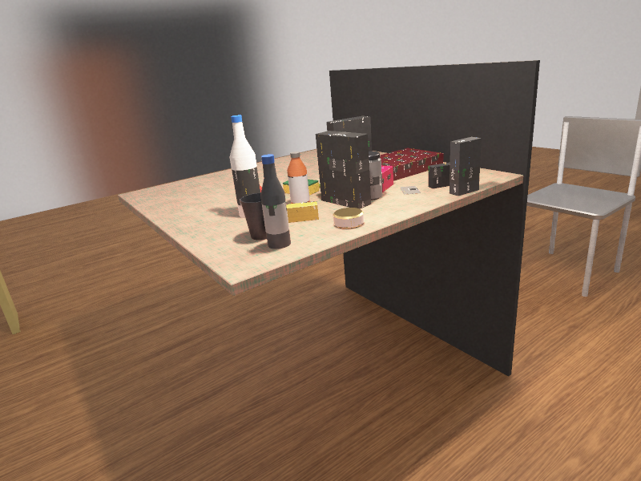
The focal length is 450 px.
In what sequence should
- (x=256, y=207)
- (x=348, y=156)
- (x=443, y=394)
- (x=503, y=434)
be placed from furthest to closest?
(x=443, y=394)
(x=503, y=434)
(x=348, y=156)
(x=256, y=207)

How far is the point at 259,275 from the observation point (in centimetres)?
100.9

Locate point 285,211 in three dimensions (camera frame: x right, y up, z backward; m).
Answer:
(-0.087, 0.073, -1.112)

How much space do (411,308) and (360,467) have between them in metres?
0.90

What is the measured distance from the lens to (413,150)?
1.82 meters

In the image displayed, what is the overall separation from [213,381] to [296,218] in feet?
3.49

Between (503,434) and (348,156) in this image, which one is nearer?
(348,156)

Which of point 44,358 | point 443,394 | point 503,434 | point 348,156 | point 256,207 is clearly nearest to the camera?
point 256,207

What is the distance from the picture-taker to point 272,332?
2.31 meters

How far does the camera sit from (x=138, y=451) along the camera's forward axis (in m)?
1.66

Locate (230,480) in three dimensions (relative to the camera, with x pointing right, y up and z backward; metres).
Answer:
(-0.305, -0.811, -1.512)

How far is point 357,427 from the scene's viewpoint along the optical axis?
5.496ft

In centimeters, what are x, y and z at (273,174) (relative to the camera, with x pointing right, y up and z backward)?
(-11.3, 15.9, -107.6)

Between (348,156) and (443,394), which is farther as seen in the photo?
(443,394)

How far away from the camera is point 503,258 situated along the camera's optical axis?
5.591 ft

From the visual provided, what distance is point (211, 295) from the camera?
2743 mm

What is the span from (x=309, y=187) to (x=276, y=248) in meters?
0.46

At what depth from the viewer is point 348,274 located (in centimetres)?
261.7

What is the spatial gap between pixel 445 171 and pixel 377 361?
959 millimetres

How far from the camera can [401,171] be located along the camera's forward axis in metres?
1.62

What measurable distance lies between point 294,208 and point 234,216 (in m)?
0.23

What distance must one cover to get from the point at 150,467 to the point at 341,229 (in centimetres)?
113.2
